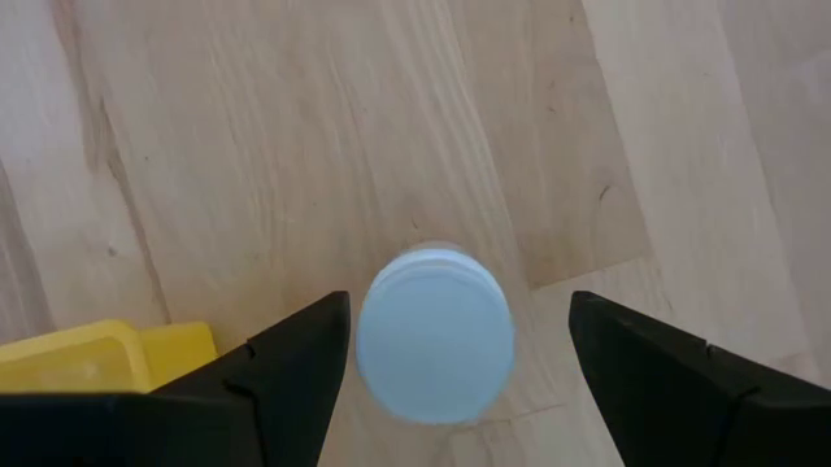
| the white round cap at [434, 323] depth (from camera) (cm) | 9.8 |
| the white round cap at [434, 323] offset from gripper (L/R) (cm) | left 0.7 |
